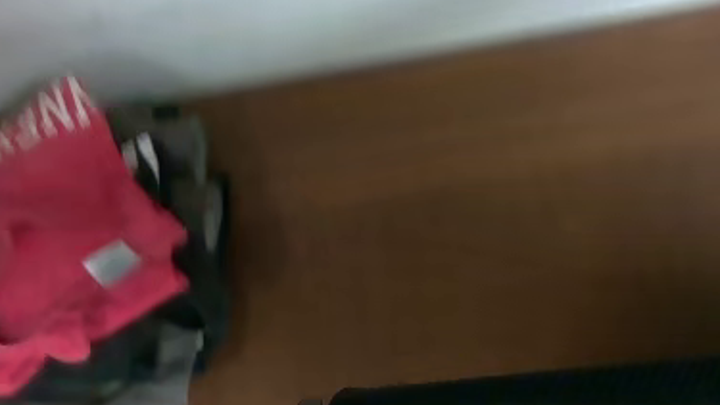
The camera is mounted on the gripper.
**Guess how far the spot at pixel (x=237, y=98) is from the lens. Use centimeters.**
Around 64.4 centimeters.

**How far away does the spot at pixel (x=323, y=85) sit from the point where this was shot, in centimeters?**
64.1 centimeters from the camera.

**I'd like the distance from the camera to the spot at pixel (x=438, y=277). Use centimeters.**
55.4 centimeters, roughly.

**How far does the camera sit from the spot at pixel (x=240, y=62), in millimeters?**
613 millimeters, roughly.

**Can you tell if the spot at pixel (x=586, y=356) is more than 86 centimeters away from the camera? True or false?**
False.

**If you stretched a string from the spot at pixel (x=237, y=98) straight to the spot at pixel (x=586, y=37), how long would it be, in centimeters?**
I'd say 36.0 centimeters.

